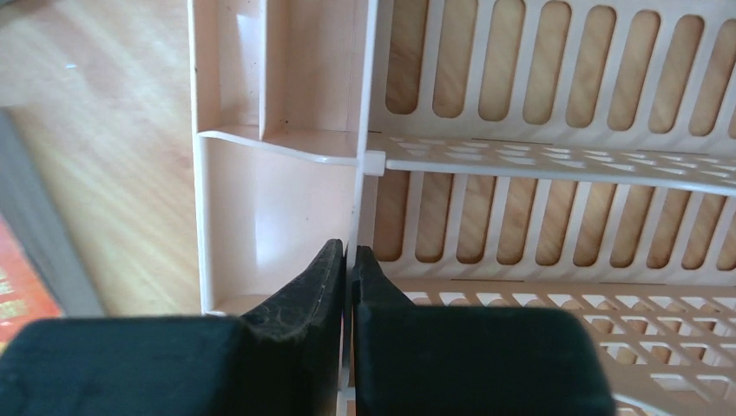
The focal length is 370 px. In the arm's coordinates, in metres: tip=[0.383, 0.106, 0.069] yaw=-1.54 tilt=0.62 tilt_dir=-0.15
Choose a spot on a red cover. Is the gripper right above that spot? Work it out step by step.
Red cover: at (26, 299)
Where the gripper would land: (343, 220)
Gap right in the picture ~ -0.153 m
Gap up in the picture ~ -0.032 m
Picture right, in the arm's axes = (cos(yaw), sin(yaw)) = (cos(-1.54), sin(-1.54)) = (0.031, -1.000)
Picture up, in the arm's axes = (-sin(yaw), cos(yaw)) = (1.000, 0.031)
Move = gap right * picture right + gap up * picture up = -0.153 * (0.031, -1.000) + (-0.032) * (1.000, 0.031) = (-0.037, 0.152) m
Target = tip + move = (0.383, 0.106) + (-0.037, 0.152) = (0.346, 0.258) m
Length of the move = sqrt((-0.037)**2 + 0.152**2) = 0.156 m
Lined up (within 0.02 m)? 0.156 >= 0.02, so no
